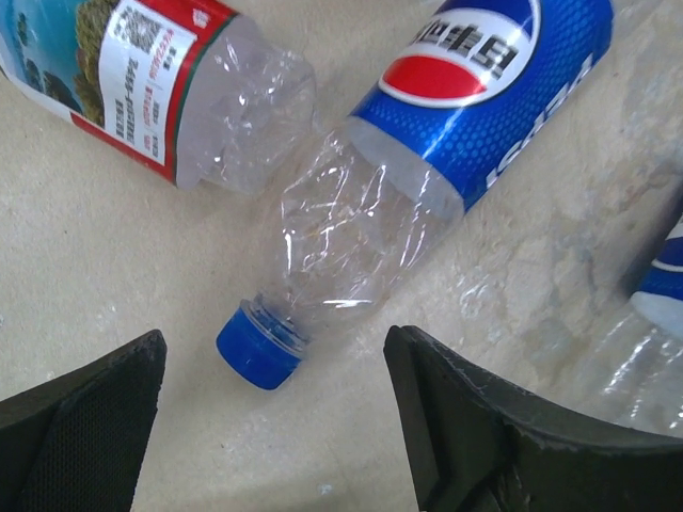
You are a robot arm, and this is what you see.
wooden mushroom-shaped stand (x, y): Wooden mushroom-shaped stand not found
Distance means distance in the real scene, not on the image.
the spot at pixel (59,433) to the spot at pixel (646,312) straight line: 216 millimetres
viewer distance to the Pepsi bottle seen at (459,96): 142 millimetres
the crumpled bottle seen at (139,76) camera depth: 119 millimetres
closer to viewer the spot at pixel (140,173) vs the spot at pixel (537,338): The spot at pixel (140,173)
